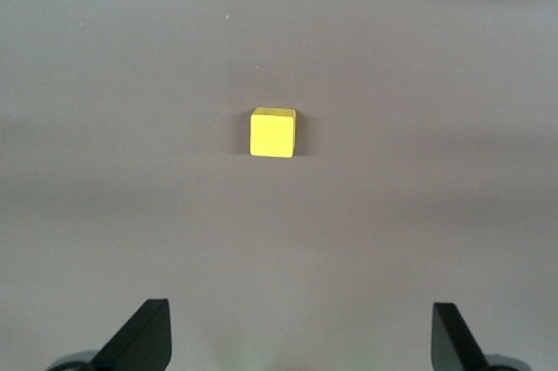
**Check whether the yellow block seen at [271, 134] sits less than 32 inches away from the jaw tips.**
yes

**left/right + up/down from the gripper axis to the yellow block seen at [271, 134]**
2.3 inches to the left and 1.5 inches up

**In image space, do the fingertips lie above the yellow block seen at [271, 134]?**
no

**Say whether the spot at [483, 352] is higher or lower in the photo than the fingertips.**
lower

